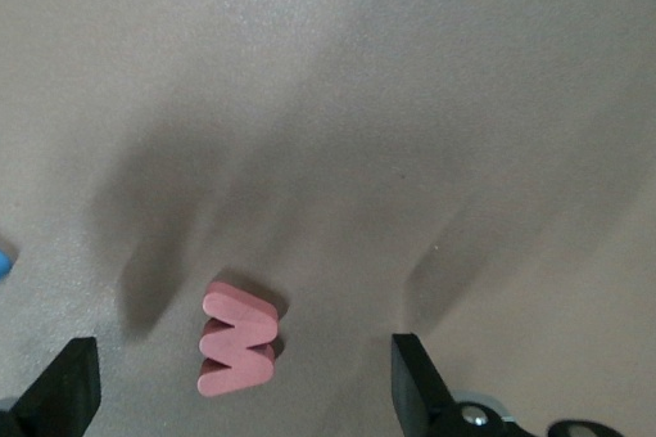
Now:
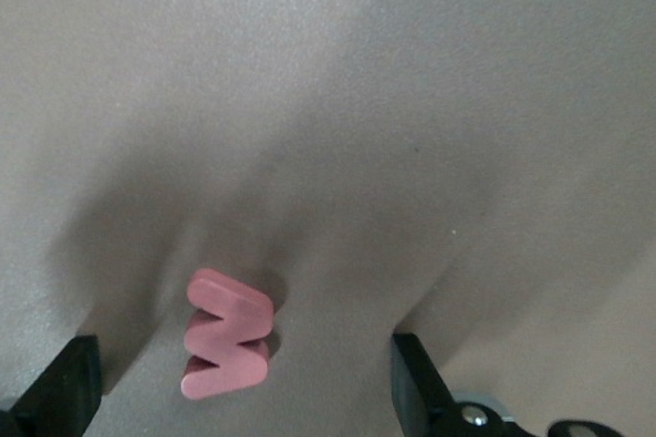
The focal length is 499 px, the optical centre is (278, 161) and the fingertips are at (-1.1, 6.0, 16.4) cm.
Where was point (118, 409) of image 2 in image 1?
[141, 405]
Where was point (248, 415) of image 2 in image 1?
[256, 410]
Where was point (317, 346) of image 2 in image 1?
[318, 347]
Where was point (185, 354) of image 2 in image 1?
[200, 356]
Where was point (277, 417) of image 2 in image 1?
[282, 410]
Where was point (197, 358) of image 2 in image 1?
[211, 360]
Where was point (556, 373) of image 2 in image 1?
[531, 353]
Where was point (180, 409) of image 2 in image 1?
[196, 405]
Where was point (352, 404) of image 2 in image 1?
[349, 398]
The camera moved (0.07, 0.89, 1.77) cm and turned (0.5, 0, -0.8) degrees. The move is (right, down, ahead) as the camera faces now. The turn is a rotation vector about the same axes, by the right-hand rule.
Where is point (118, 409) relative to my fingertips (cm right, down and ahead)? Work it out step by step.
Match in image 1: (141, 405)
Lens distortion: small
Without the rotation = (141, 405) rotated by (-0.5, 0, 0.8) degrees = (137, 408)
Shift in x = 137 - 118 = 19 px
Pixels from centre = 137 - 278 = -141 px
Depth = (focal length * move right - pixels from centre * move ahead) / shift = (499 * 0.07 - (-141) * 1.77) / 19 = (34.93 - (-249.57)) / 19 = 284.5 / 19 = 15.0 cm
Right of the camera = (x - centre x) * depth / focal length = (118 - 278) * 15.0 / 499 = -4.8 cm
Down from the camera = (y - centre y) * depth / focal length = (409 - 161) * 15.0 / 499 = 7.5 cm
From the fingertips = (right, down, depth) - fingertips = (-4.8, 7.5, 15.0) - (-1.1, 6.0, 16.4) = (-3.7, 1.5, -1.4) cm
Between the fingers? maybe
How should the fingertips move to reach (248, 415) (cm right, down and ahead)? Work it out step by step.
Match in image 1: (256, 410)
Lens distortion: small
Without the rotation = (256, 410) rotated by (-0.5, 0, 0.8) degrees = (252, 415)
Shift in x = 252 - 248 = 4 px, too small to triangulate
Depth: about 14.8 cm
Right of the camera = (x - centre x) * depth / focal length = (248 - 278) * 14.8 / 499 = -0.9 cm
Down from the camera = (y - centre y) * depth / focal length = (415 - 161) * 14.8 / 499 = 7.5 cm
From the fingertips = (right, down, depth) - fingertips = (-0.9, 7.5, 14.8) - (-1.1, 6.0, 16.4) = (0.2, 1.5, -1.6) cm
Between the fingers? maybe
